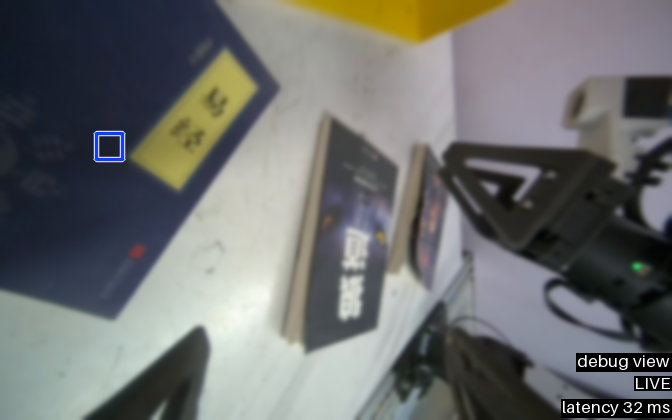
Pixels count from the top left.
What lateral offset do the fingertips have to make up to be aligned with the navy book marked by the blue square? About 120 mm to the left.
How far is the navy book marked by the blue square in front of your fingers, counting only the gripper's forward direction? Approximately 71 mm.
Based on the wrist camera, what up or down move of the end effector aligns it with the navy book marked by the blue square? Looks like 57 mm up.
